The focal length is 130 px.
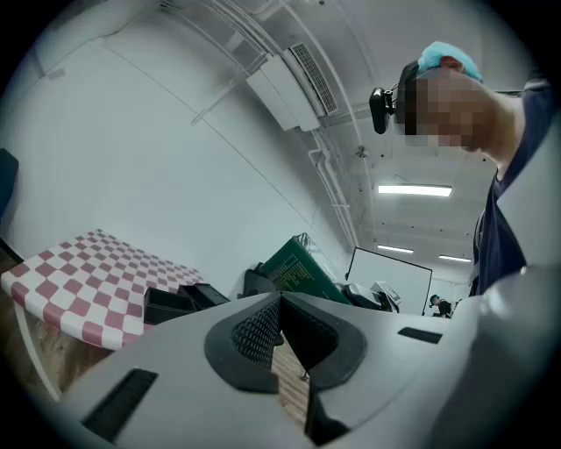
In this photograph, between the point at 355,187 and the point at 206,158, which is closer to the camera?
the point at 206,158

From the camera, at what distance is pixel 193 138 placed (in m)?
1.009

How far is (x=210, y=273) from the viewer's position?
4.273 ft

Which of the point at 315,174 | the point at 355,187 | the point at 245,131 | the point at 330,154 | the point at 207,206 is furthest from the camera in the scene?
the point at 355,187

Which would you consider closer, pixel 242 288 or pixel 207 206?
pixel 207 206

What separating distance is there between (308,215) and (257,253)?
52.23 inches

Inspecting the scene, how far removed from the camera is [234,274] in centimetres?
152.1

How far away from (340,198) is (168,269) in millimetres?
2666

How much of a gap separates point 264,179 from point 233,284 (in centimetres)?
141.8

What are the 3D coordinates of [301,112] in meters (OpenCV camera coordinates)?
(0.252, -1.362, 1.306)

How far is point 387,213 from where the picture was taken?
3245 mm

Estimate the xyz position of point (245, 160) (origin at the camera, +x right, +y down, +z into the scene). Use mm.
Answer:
(-413, -787, 1475)

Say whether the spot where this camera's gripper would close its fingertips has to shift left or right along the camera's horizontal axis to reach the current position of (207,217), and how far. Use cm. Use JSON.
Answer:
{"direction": "left", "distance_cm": 74.4}

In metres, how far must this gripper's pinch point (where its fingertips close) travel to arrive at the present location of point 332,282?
0.103

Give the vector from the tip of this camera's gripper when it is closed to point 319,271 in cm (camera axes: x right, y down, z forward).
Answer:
(5.0, 1.4, 7.4)

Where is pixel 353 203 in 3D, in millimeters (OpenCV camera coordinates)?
(2168, -657, 3588)

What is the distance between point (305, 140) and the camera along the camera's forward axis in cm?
207.2

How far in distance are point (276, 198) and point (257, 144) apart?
2.607 ft

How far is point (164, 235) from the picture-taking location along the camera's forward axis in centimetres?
95.3

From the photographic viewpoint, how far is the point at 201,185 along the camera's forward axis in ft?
3.780

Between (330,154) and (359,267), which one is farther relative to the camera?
(330,154)

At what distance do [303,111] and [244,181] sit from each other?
1.107 m

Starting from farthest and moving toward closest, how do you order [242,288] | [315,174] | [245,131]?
1. [315,174]
2. [242,288]
3. [245,131]

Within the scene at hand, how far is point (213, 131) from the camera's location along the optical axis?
1135 millimetres

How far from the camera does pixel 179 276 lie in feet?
2.717

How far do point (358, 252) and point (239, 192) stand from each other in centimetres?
163.2

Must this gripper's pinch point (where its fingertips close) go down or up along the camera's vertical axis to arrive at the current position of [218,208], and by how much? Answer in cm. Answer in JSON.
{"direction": "up", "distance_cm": 23.2}
